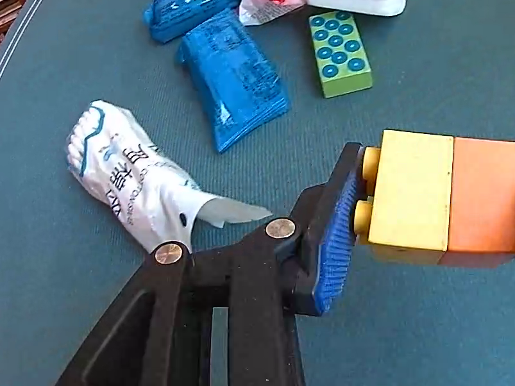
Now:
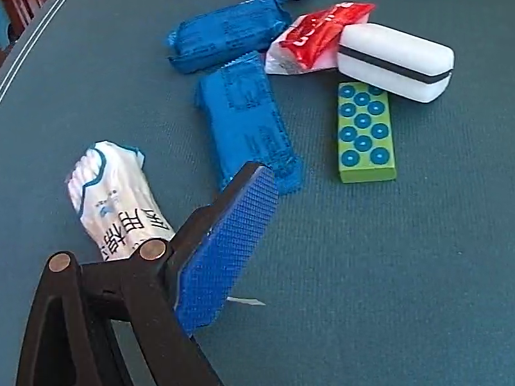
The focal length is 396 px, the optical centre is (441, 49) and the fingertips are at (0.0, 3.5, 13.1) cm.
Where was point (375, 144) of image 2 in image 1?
[350, 56]
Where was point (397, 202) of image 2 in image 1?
[378, 101]
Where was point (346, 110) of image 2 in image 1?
[319, 35]
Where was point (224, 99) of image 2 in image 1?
[207, 46]
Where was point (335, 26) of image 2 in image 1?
out of view
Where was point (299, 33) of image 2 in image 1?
out of view
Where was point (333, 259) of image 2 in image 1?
[329, 159]
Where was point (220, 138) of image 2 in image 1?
[210, 75]
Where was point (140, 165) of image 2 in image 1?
[135, 118]
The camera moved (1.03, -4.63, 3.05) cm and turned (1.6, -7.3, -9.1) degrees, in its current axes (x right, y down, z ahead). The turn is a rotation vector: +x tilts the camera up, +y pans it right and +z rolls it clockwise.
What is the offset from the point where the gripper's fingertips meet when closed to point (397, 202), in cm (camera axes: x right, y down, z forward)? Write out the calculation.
In image 1: (378, 101)
Lens distortion: too large to triangulate
Depth ≈ 19.2 cm
Right of the camera ≈ -2.3 cm
Down from the camera ≈ 7.8 cm
Offset = (right, down, depth) − fingertips = (-2.3, 7.8, 19.2) − (0.0, 3.5, 13.1) = (-2.3, 4.3, 6.1) cm
Between the fingers? no
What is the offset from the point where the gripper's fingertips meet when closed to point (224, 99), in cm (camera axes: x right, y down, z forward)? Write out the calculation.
In image 1: (207, 46)
Lens distortion: too large to triangulate
Depth ≈ 20.3 cm
Right of the camera ≈ -12.6 cm
Down from the camera ≈ 2.9 cm
Offset = (right, down, depth) − fingertips = (-12.6, 2.9, 20.3) − (0.0, 3.5, 13.1) = (-12.6, -0.6, 7.2) cm
Between the fingers? no
